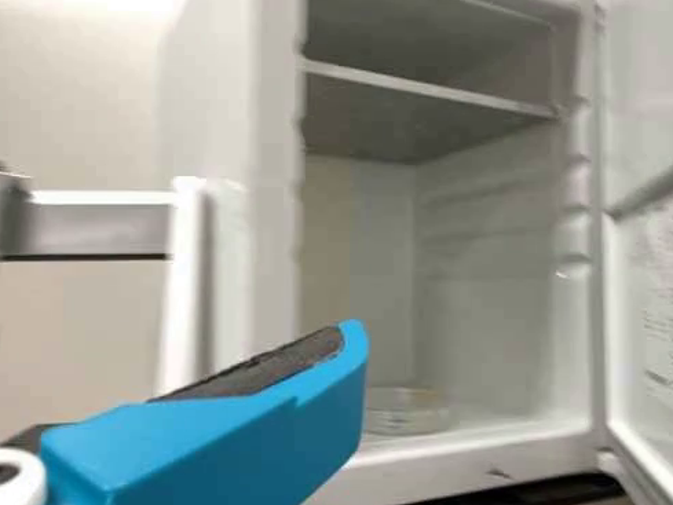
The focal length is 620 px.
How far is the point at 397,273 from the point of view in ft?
2.46

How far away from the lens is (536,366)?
0.58 m

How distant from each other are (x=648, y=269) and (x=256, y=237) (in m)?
0.28

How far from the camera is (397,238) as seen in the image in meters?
0.75

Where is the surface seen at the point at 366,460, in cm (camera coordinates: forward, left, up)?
(41.3, -2.0, -13.8)

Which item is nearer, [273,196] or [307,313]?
[273,196]

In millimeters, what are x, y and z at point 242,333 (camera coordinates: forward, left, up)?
(390, 59, -51)

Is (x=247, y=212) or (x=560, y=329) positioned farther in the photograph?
(x=560, y=329)

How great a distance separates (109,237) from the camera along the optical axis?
44.5 centimetres

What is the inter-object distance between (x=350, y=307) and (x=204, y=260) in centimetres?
30.7

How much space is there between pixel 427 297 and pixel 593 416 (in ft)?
0.84

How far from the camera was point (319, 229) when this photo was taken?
0.72 m

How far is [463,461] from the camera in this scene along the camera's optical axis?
1.453 feet

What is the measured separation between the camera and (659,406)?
416 mm

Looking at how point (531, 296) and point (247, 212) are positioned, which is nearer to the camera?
point (247, 212)

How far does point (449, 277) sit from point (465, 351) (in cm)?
8.7

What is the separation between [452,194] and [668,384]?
34.9cm

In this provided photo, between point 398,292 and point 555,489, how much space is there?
0.31 metres

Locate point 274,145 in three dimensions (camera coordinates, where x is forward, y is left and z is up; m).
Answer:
(0.397, 0.040, 0.069)

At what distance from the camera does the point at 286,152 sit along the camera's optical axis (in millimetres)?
400

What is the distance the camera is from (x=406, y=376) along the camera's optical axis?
0.74 m
